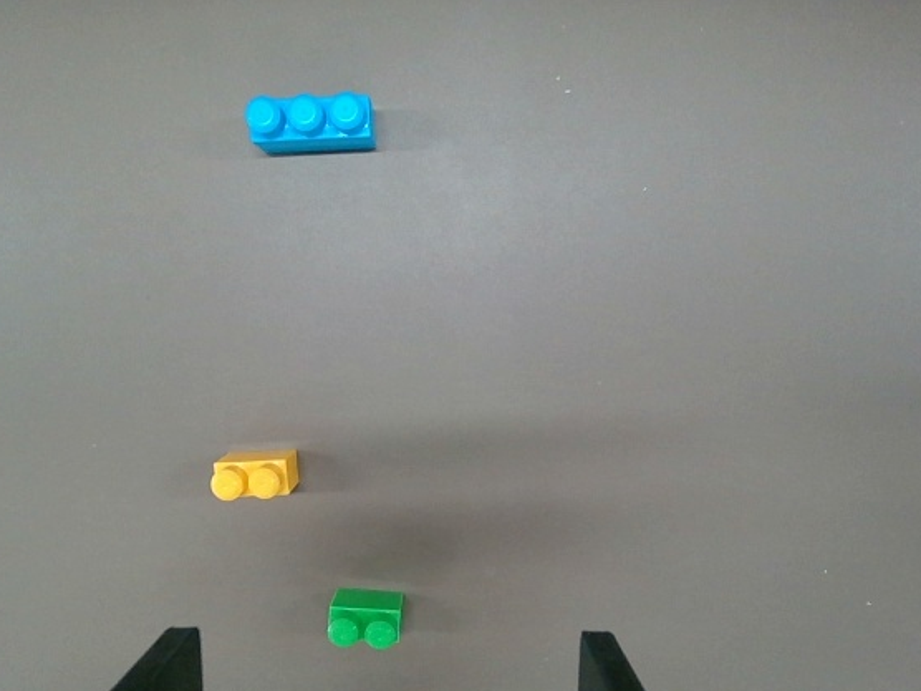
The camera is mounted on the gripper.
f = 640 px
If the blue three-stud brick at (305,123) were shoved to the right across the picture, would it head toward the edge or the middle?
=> the middle
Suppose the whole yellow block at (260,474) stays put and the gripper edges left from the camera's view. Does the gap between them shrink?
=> yes
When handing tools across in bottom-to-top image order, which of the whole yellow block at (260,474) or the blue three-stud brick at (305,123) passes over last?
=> the blue three-stud brick
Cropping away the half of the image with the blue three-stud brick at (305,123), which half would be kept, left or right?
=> right
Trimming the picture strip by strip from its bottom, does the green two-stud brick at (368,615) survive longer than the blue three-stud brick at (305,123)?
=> no
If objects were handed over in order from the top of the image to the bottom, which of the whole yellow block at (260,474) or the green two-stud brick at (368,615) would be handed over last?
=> the green two-stud brick
